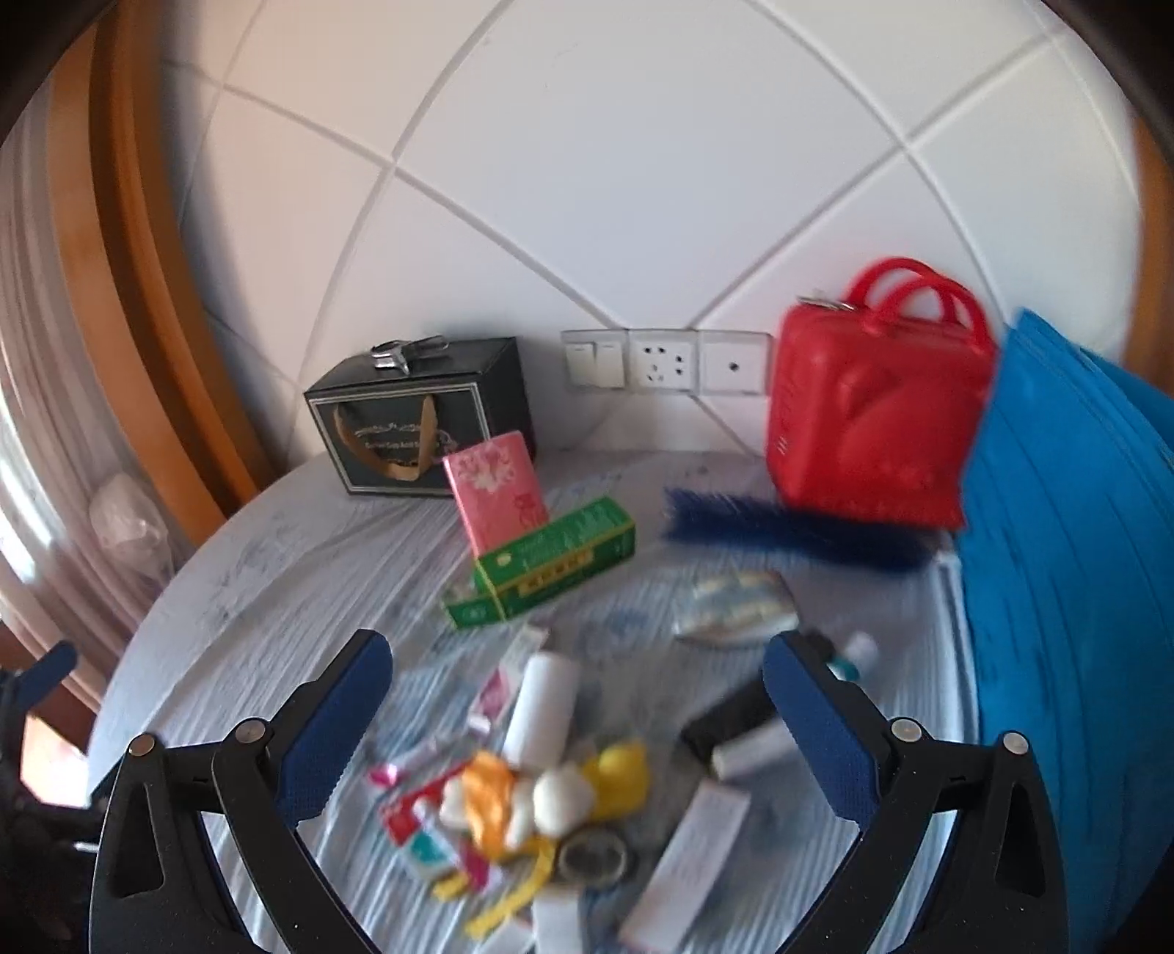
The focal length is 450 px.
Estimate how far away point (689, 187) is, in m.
0.37
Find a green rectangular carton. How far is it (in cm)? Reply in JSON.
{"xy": [547, 561], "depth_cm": 41.0}
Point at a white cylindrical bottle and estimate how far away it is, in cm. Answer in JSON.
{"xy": [539, 708], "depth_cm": 31.1}
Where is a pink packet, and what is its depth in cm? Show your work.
Position in the image: (499, 492)
Edges: (457, 506), (538, 480)
Span in pixels = sqrt((538 - 457)^2 + (506 - 480)^2) = 85 px
Physical span: about 8.8 cm
Depth = focal length * physical span / span in pixels = 450 * 8.8 / 85 = 46.6 cm
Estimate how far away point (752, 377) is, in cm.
48.5
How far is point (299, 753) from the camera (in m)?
0.06
